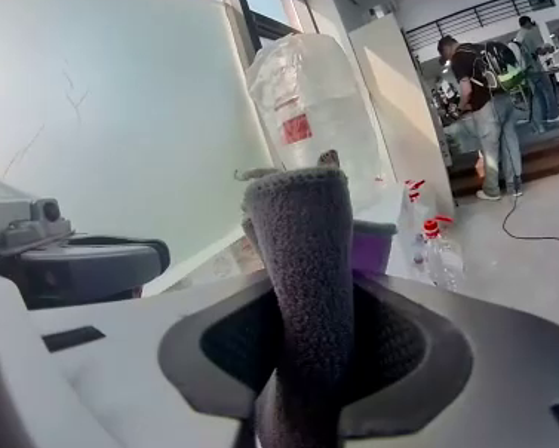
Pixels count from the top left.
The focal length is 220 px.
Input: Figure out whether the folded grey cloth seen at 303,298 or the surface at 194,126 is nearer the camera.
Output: folded grey cloth seen at 303,298
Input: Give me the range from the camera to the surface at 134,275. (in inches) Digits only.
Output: 5.5
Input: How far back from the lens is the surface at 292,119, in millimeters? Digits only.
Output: 488
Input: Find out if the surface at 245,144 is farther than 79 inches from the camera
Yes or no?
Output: No
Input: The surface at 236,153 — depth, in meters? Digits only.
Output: 1.028
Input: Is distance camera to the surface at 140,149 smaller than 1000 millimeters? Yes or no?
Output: Yes
